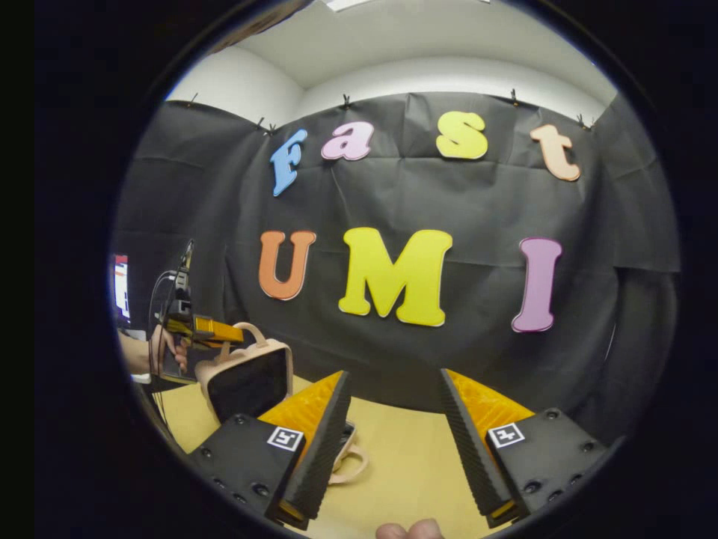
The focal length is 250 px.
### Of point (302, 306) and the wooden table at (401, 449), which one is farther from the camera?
point (302, 306)

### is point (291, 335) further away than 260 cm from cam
no

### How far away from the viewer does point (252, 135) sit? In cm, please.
124.5

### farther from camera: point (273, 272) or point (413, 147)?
point (273, 272)

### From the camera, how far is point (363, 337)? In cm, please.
84.1

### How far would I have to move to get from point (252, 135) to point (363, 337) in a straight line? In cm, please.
150.1

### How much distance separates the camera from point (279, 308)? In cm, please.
107.9

